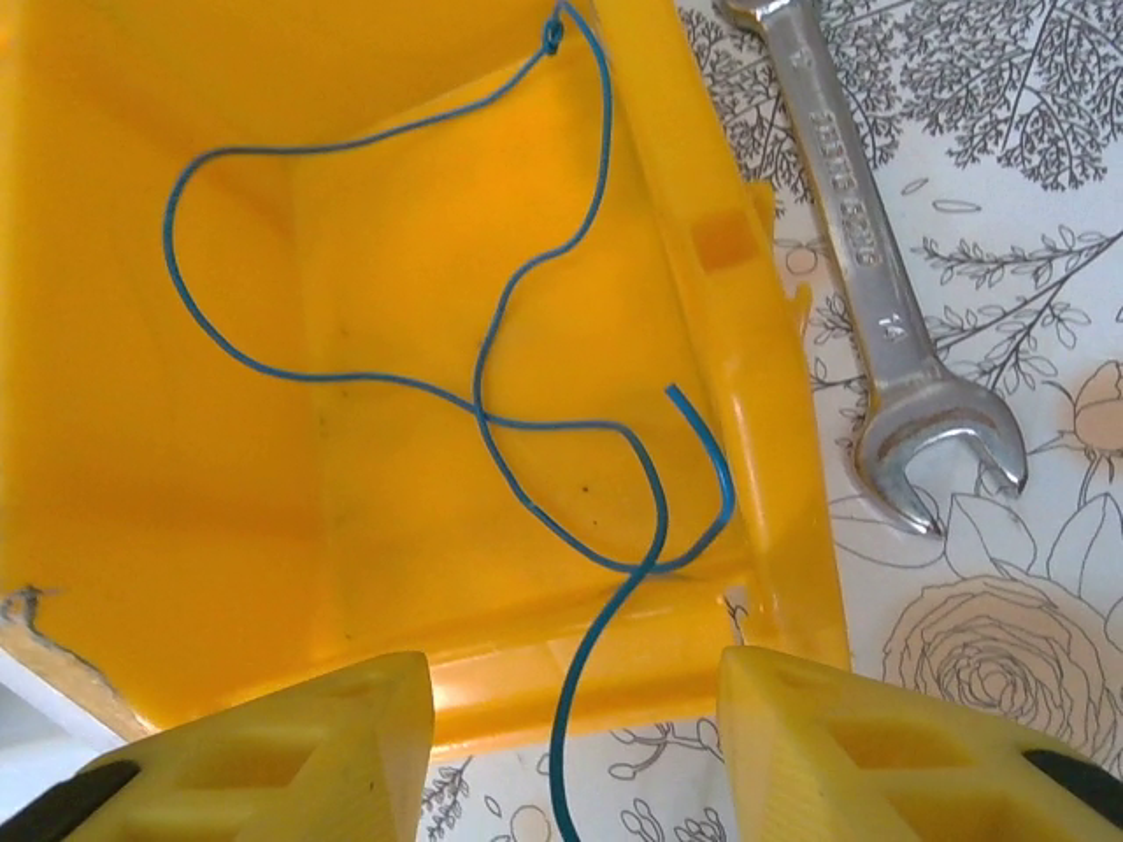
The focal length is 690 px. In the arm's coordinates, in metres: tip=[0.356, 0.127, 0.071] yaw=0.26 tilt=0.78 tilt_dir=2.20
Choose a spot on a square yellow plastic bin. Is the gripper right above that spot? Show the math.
Square yellow plastic bin: pixel (232, 534)
Where the gripper would land: (661, 658)
Gap right in the picture ≈ -0.084 m
Gap up in the picture ≈ 0.026 m
Picture right, in the arm's axes = (cos(yaw), sin(yaw)) = (cos(0.26), sin(0.26)) = (0.966, 0.257)
Picture up, in the arm's axes = (-sin(yaw), cos(yaw)) = (-0.257, 0.966)
Move = gap right × picture right + gap up × picture up = -0.084 × (0.966, 0.257) + 0.026 × (-0.257, 0.966) = (-0.088, 0.004) m
New position = tip + move = (0.356, 0.127) + (-0.088, 0.004) = (0.268, 0.131) m
Length of the move = √((-0.088)² + 0.004²) = 0.088 m
Lined up (within 0.02 m)? 0.088 ≥ 0.02, so no
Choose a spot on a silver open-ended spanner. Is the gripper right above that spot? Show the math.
Silver open-ended spanner: pixel (922, 404)
Where the gripper would land: (661, 658)
Gap right in the picture ≈ 0.056 m
Gap up in the picture ≈ 0.047 m
Picture right, in the arm's axes = (cos(yaw), sin(yaw)) = (cos(0.26), sin(0.26)) = (0.966, 0.257)
Picture up, in the arm's axes = (-sin(yaw), cos(yaw)) = (-0.257, 0.966)
Move = gap right × picture right + gap up × picture up = 0.056 × (0.966, 0.257) + 0.047 × (-0.257, 0.966) = (0.042, 0.060) m
New position = tip + move = (0.356, 0.127) + (0.042, 0.060) = (0.398, 0.187) m
Length of the move = √(0.042² + 0.060²) = 0.073 m
Lined up (within 0.02 m)? 0.073 ≥ 0.02, so no
